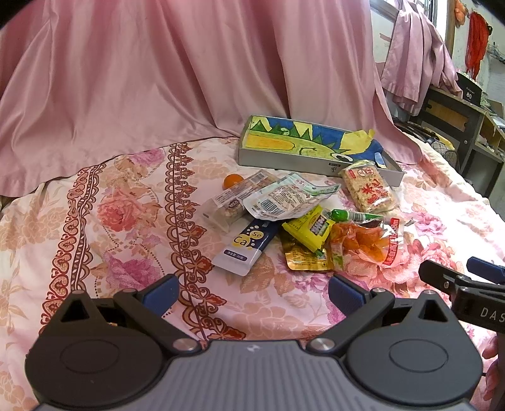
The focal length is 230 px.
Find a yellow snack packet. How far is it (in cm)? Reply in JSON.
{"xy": [300, 257], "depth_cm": 26.9}
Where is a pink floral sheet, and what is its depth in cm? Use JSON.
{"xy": [123, 223], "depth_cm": 28.0}
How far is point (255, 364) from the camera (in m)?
0.05
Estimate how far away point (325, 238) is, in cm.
28.7
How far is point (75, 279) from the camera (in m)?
0.20
